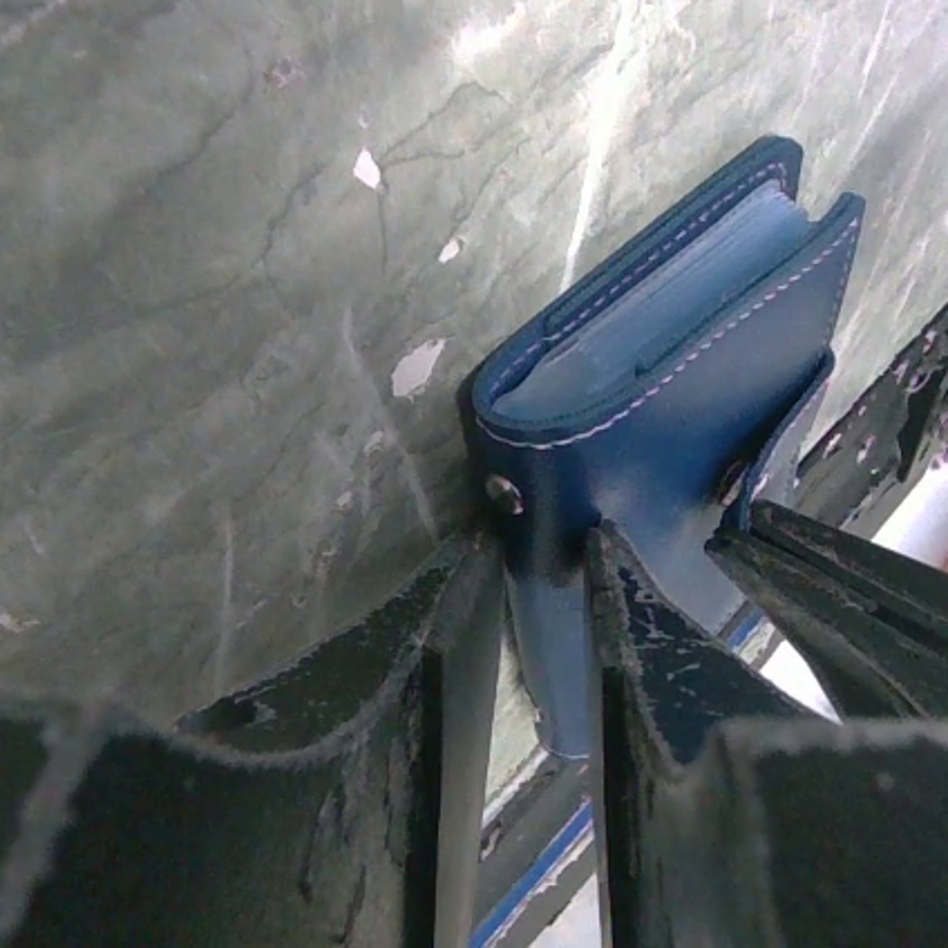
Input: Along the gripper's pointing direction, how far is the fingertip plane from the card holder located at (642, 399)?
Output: 5 mm
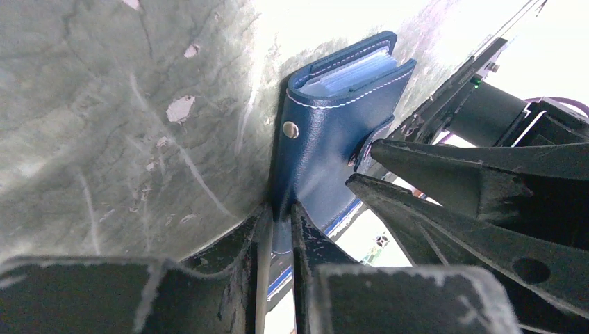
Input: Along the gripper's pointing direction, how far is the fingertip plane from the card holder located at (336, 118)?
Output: 7 mm
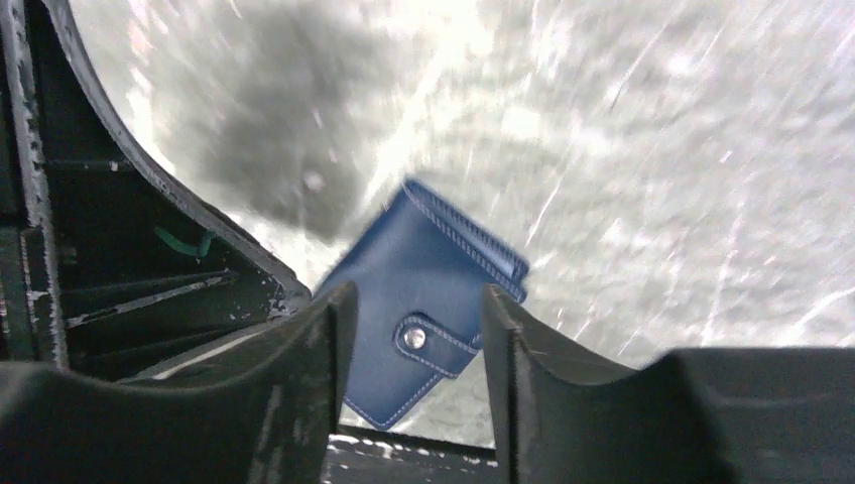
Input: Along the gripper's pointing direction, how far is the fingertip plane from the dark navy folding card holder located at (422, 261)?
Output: 39 mm
